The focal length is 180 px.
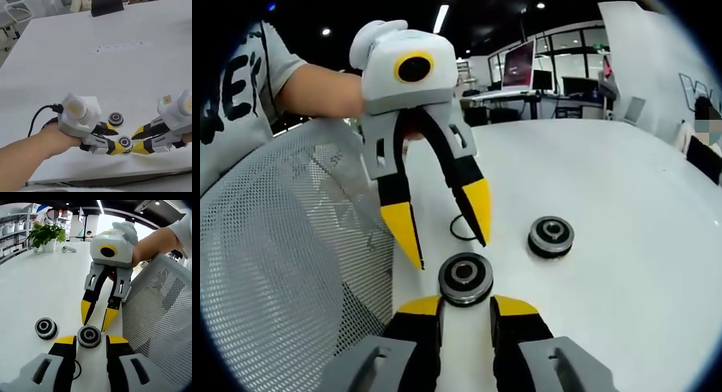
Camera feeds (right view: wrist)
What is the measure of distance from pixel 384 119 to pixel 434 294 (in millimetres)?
149

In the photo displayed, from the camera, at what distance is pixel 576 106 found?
1596 mm

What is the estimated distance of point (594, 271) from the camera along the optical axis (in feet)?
0.381

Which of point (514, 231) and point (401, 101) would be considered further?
point (514, 231)

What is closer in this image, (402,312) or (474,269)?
(402,312)

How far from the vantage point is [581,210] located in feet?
0.595

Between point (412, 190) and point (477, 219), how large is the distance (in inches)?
6.95

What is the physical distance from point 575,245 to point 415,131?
194 mm

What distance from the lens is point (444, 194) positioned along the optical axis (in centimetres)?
25.3

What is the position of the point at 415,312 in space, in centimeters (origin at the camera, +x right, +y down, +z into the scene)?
(-2.5, 6.2, 8.0)

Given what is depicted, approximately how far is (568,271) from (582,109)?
2288 mm

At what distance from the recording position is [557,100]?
1.566 m

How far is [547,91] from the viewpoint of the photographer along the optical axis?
84.32 inches

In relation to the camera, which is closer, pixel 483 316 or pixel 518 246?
pixel 483 316

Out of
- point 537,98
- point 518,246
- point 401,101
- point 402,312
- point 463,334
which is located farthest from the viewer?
point 537,98

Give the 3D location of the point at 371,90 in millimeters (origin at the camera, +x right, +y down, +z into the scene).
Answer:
(-64, -76, 101)

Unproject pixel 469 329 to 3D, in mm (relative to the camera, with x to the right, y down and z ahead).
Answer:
(5, 95, 103)

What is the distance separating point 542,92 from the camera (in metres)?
2.150

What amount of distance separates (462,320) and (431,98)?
0.174m

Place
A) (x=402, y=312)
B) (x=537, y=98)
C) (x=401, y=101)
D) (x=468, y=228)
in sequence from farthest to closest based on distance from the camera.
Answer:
(x=537, y=98)
(x=468, y=228)
(x=401, y=101)
(x=402, y=312)

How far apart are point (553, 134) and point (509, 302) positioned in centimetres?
46.8

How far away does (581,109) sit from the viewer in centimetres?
161.1

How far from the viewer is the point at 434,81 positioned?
11.6cm
